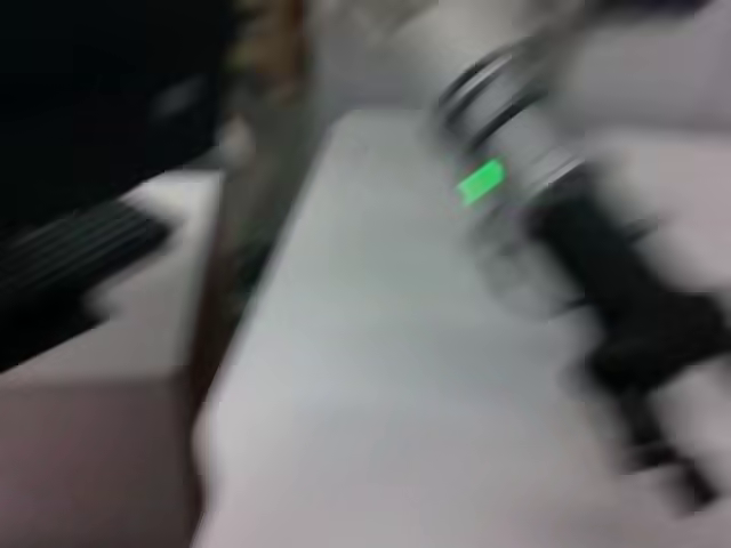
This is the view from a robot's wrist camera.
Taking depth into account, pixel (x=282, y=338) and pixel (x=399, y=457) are 4.5 inches apart.
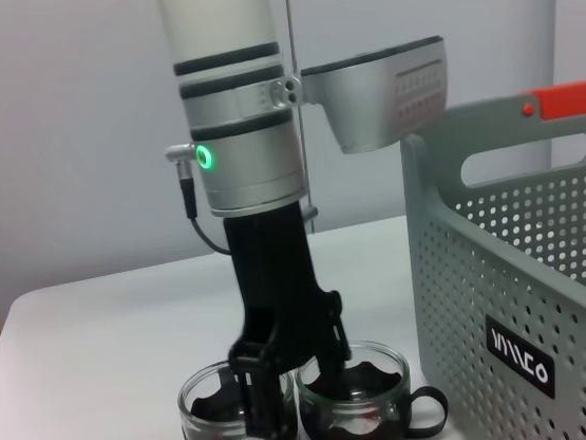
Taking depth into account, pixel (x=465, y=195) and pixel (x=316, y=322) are 6.8 inches apart.
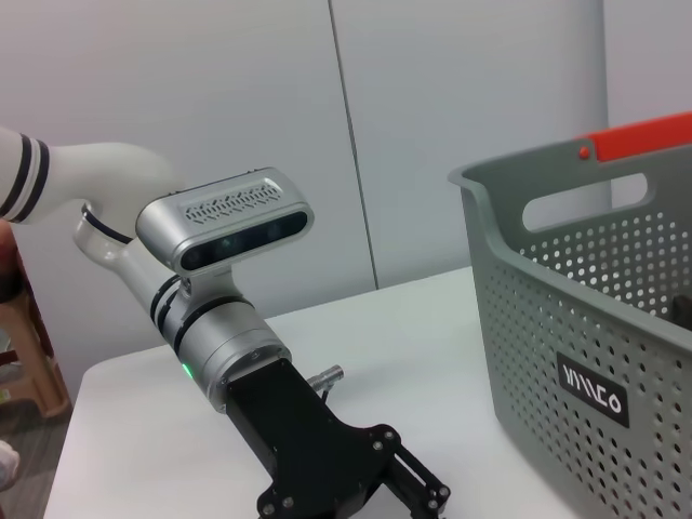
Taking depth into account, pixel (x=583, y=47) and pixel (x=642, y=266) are 15.5 inches apart.
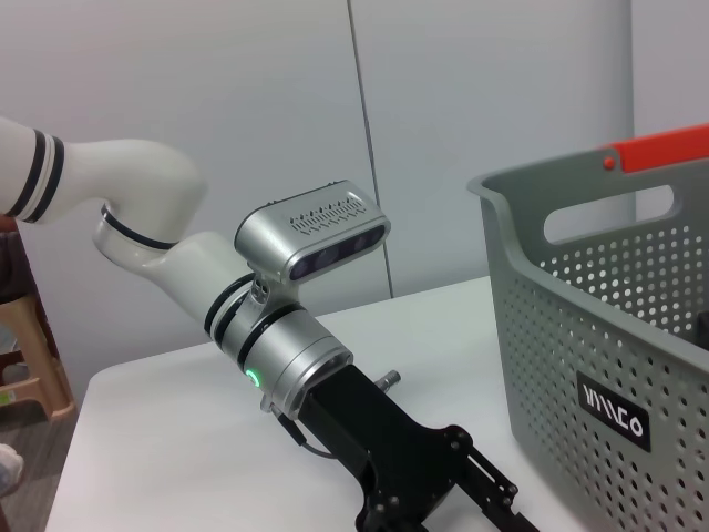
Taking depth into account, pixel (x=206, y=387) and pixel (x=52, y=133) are 12.6 inches apart.
